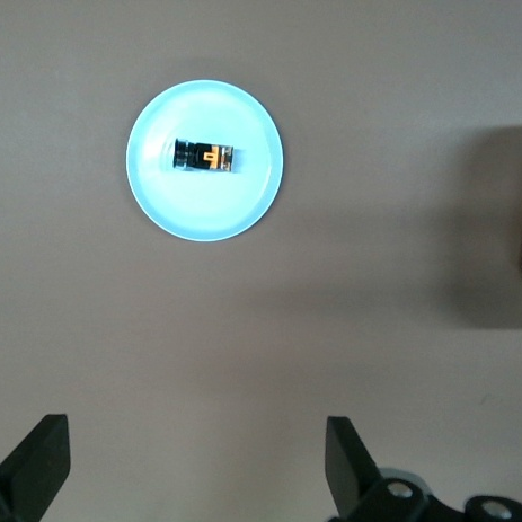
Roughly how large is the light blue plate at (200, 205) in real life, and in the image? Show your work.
Real span ≈ 18.5 cm
Edge pixels: (204, 80), (204, 240)
Span in pixels = 240 - 80 = 160 px
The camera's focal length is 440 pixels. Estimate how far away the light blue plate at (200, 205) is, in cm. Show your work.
Depth = focal length * real span / span in pixels = 440 * 18.5 / 160 = 50.9 cm
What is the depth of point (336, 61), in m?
0.506
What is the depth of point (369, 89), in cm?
51.3
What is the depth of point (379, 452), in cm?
61.9
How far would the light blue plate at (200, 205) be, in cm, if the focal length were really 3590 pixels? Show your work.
Depth = focal length * real span / span in pixels = 3590 * 18.5 / 160 = 415.1 cm
